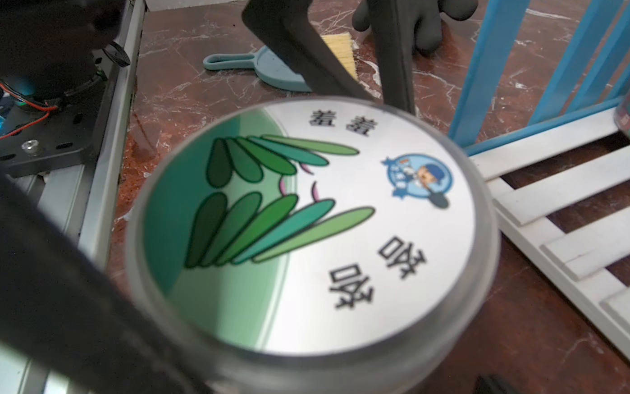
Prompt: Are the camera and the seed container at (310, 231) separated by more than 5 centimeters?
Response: yes

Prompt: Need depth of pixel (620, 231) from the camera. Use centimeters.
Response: 14.2 centimeters

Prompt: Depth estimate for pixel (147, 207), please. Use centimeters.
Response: 7.1 centimeters

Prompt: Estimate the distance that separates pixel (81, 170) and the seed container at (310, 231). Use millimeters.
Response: 228 millimeters

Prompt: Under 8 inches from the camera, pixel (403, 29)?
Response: yes

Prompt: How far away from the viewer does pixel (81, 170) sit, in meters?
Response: 0.223 meters

